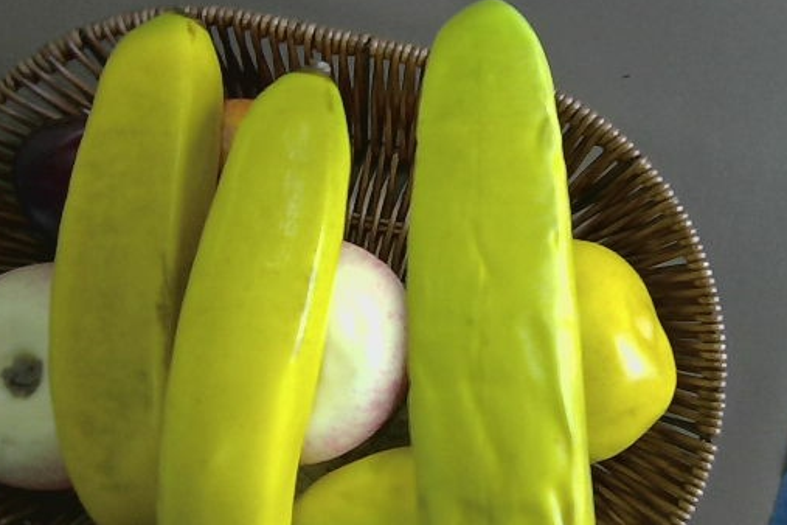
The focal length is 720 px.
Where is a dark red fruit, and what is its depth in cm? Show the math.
Location: (47, 152)
Endpoints: (30, 221), (54, 122)
Span in pixels = √((54 − 30)² + (221 − 122)²) = 102 px
Actual span ≈ 3.8 cm
Distance = focal length × actual span ÷ span in pixels = 720 × 3.8 ÷ 102 = 26.8 cm
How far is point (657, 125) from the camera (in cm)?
30.2
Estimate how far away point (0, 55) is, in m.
0.318
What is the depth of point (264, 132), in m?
0.210
